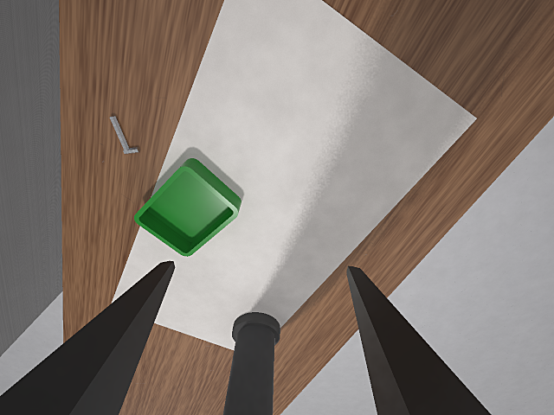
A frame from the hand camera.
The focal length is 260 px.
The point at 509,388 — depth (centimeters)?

188.5 centimetres

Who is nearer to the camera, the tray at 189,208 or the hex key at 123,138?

the hex key

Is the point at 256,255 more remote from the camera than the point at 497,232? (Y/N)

N

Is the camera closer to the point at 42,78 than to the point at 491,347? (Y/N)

Y

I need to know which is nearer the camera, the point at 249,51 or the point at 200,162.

the point at 249,51

